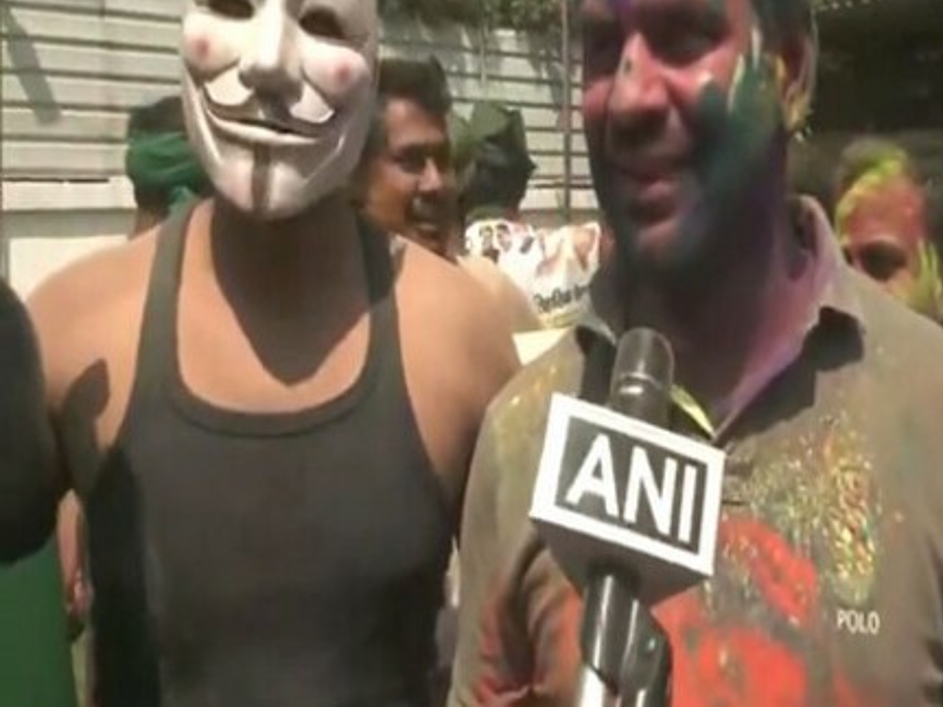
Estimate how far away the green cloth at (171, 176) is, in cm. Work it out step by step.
Endpoints: (126, 173), (205, 174)
Real size ≈ 11.2 cm
Size in pixels = sqrt((205 - 126)^2 + (174 - 173)^2) = 79 px
Focal length ≈ 2230 px
Depth = focal length * real size / size in pixels = 2230 * 11.2 / 79 = 316.2 cm
